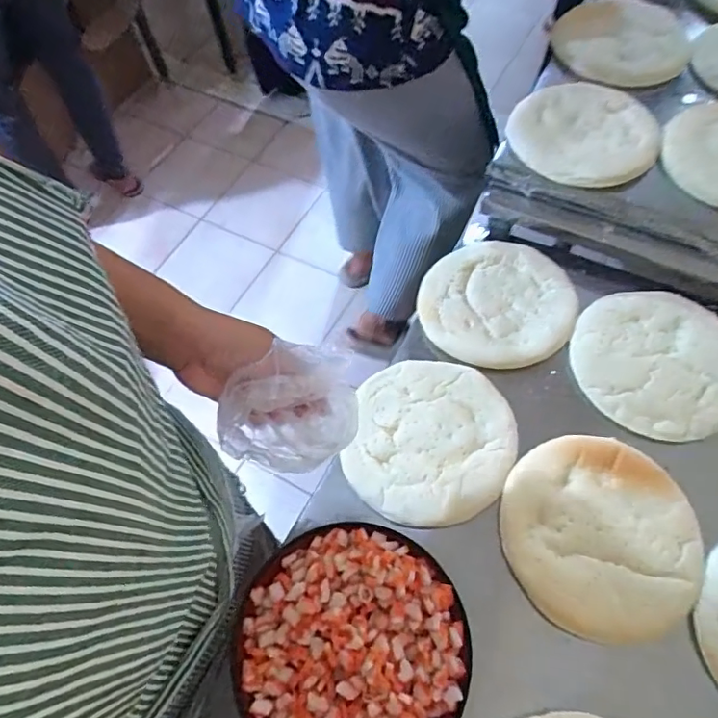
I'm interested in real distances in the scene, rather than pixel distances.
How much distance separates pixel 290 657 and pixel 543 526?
0.285 m

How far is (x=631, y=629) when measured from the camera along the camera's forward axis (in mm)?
525

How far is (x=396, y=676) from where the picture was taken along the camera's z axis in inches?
19.66

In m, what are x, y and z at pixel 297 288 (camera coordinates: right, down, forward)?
(-0.194, -0.225, 1.730)

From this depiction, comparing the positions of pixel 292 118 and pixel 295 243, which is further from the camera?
pixel 292 118

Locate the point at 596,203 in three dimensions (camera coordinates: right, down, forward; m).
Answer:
(0.317, -0.208, 0.728)

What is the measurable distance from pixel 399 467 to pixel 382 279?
0.901 m

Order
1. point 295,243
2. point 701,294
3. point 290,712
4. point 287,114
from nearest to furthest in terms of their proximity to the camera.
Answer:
1. point 290,712
2. point 701,294
3. point 295,243
4. point 287,114

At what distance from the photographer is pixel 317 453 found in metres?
0.444

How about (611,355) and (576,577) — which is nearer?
(576,577)

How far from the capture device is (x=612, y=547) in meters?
0.558

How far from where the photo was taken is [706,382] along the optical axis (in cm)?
63.7

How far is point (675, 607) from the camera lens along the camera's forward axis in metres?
0.532

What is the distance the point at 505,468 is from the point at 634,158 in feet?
1.514

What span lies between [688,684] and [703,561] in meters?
0.227

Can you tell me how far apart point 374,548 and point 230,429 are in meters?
0.218

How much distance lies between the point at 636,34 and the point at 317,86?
1.653 ft

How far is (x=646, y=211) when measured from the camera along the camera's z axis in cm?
71.1

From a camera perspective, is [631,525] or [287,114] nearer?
[631,525]

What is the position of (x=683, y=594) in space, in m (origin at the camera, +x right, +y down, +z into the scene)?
(0.320, 0.232, 0.537)

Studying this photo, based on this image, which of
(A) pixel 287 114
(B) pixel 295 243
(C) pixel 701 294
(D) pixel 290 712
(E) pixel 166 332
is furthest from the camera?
(A) pixel 287 114

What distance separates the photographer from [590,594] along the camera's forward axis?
0.541 metres

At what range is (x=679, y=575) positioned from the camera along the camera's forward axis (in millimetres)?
543
